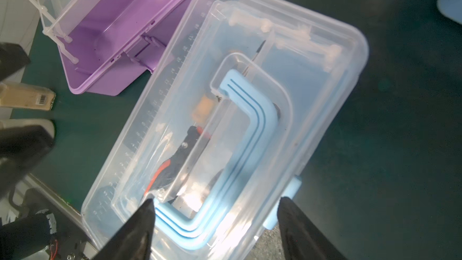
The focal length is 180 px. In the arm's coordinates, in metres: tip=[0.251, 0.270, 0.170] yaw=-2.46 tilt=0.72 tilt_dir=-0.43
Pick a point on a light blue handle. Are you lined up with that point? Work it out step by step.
Light blue handle: at (190, 232)
Spot straight below the gripper: (232, 190)
Error right in the image ≈ -0.034 m
Error up in the image ≈ -0.033 m
Image right, in the arm's axes = (cos(yaw), sin(yaw)) = (cos(-2.46), sin(-2.46)) = (-0.777, -0.630)
Image up, in the arm's axes = (-sin(yaw), cos(yaw)) = (0.630, -0.777)
Move = error right × image right + error up × image up = -0.034 × (-0.777, -0.630) + (-0.033) × (0.630, -0.777) = (0.006, 0.047) m
Goal = tip + move = (0.251, 0.270) + (0.006, 0.047) = (0.257, 0.317) m
Length of the move = √(0.006² + 0.047²) = 0.047 m
Lined up (within 0.02 m)? 0.047 ≥ 0.02, so no
